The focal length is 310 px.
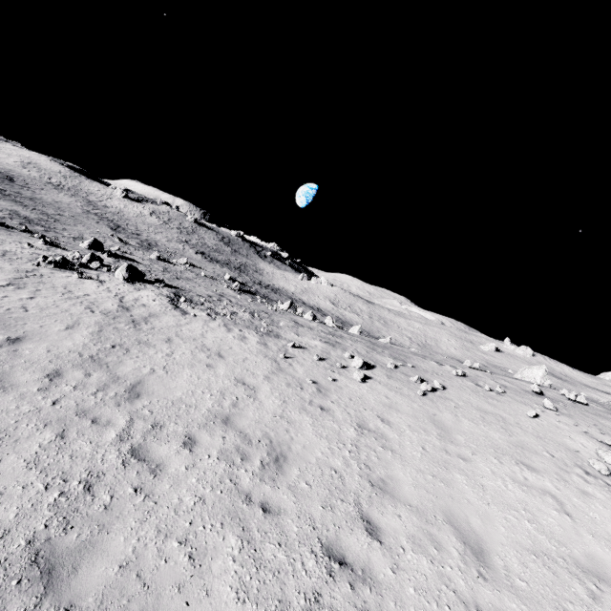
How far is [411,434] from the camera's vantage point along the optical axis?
9.29 meters

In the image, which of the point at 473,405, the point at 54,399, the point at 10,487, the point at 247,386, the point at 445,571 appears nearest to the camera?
the point at 10,487

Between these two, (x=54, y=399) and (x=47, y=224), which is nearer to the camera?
(x=54, y=399)

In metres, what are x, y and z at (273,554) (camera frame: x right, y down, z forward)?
(-0.51, 4.00, 4.91)

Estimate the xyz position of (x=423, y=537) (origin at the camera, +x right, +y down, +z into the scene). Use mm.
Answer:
(2278, 4491, 5902)

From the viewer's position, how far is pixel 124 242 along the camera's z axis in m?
45.2

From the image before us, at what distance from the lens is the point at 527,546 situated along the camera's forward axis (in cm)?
626

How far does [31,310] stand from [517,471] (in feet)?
54.4

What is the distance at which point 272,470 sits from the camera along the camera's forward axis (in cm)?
664

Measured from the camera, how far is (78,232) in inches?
1543

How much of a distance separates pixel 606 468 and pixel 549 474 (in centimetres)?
209

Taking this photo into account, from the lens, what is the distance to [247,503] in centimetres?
568

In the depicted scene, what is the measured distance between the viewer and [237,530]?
514 centimetres

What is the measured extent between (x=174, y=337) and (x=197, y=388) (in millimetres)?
4057

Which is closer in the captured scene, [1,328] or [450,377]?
[1,328]

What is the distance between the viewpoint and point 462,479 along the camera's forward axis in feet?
25.6

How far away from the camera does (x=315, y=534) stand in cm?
543

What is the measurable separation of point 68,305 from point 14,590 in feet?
36.7

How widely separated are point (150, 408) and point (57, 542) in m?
3.45

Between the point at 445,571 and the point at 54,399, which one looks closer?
the point at 445,571

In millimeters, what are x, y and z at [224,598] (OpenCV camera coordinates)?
(-1104, 4003, 4180)

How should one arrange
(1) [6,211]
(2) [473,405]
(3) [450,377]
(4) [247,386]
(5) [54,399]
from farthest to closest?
(1) [6,211] → (3) [450,377] → (2) [473,405] → (4) [247,386] → (5) [54,399]

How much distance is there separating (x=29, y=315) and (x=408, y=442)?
1316 centimetres
